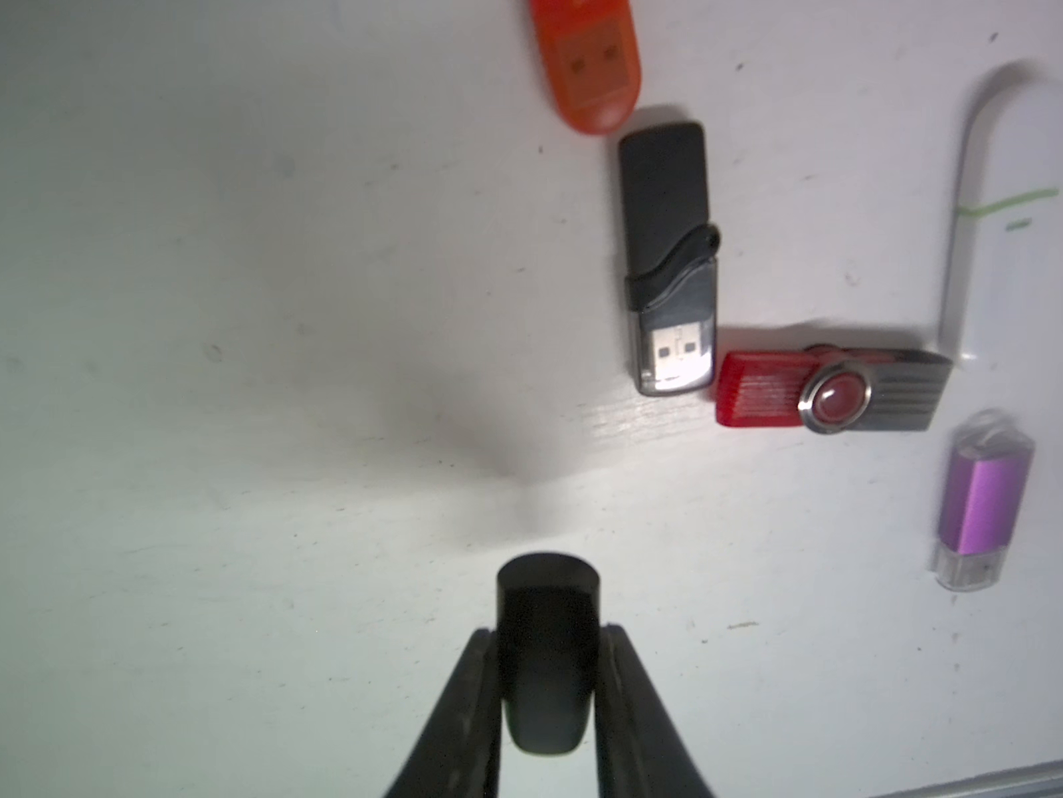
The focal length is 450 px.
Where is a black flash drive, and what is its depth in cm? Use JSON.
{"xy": [672, 237], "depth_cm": 9.4}
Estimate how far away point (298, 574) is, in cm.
13.5
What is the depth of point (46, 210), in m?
0.094
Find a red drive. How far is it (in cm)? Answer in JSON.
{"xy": [827, 389], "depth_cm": 10.4}
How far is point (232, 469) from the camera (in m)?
0.120
